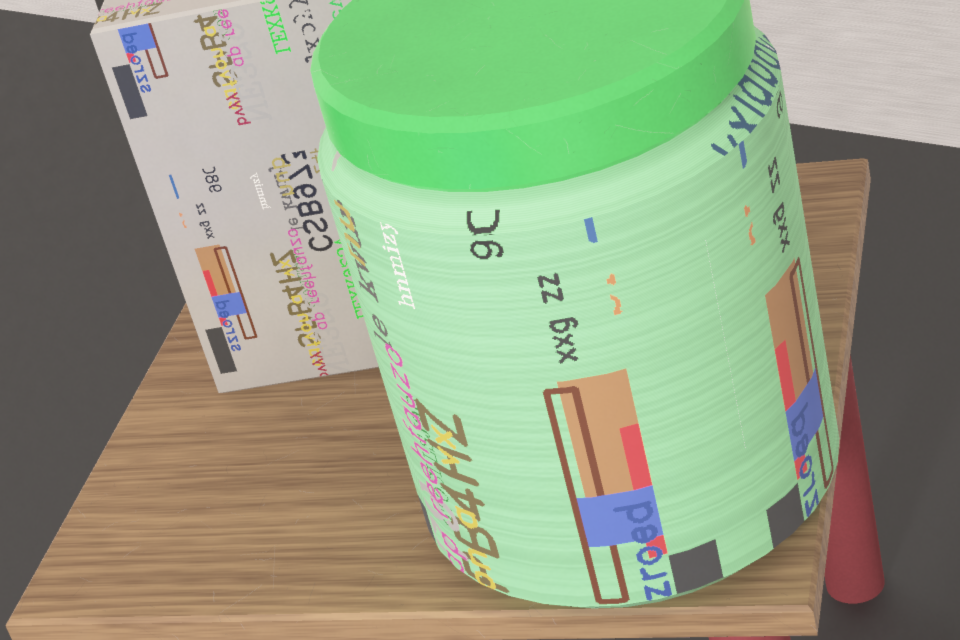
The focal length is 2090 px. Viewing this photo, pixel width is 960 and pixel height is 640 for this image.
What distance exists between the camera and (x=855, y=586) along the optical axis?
1.893 feet

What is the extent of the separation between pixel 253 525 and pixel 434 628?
0.06 meters

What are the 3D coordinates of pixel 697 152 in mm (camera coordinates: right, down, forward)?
(37, -29, 357)

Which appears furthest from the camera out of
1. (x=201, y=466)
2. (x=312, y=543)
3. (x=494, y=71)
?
(x=201, y=466)

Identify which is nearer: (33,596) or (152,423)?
(33,596)

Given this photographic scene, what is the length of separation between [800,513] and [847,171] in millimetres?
141

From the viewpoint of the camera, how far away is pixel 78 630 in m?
0.44

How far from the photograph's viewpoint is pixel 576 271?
0.36 metres

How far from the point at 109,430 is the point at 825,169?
1.025 feet

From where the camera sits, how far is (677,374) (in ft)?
1.22

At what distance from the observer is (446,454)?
1.292 feet

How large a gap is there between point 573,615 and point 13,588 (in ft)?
1.03

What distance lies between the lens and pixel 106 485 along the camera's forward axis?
480mm

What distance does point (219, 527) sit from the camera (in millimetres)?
457

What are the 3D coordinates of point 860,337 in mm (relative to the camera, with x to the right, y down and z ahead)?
(124, 6, 682)

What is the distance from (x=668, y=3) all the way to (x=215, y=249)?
150 mm

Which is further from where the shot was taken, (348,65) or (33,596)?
(33,596)

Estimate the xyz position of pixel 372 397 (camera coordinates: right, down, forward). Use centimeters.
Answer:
(-2.5, 1.8, 48.5)

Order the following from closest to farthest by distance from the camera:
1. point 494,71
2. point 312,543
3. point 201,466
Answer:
point 494,71
point 312,543
point 201,466

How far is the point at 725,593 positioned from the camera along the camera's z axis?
40.4cm

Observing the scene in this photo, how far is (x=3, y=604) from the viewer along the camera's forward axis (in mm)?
666

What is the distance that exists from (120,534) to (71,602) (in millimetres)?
22
